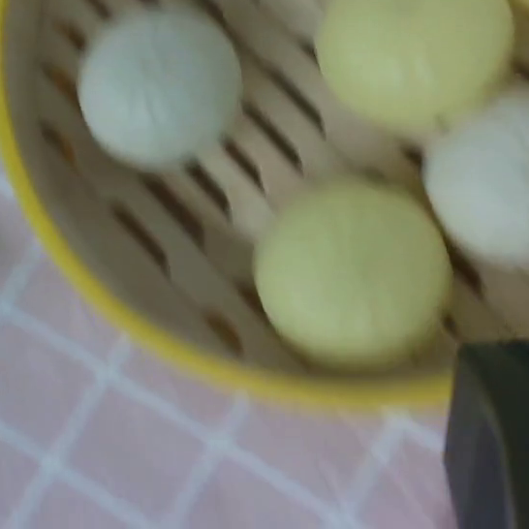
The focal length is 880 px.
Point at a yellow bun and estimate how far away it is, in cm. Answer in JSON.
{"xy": [350, 259], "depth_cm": 24.7}
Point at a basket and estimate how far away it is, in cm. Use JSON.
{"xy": [147, 236], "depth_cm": 29.5}
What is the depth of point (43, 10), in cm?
30.3
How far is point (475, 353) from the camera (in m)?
0.096
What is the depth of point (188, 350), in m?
0.257
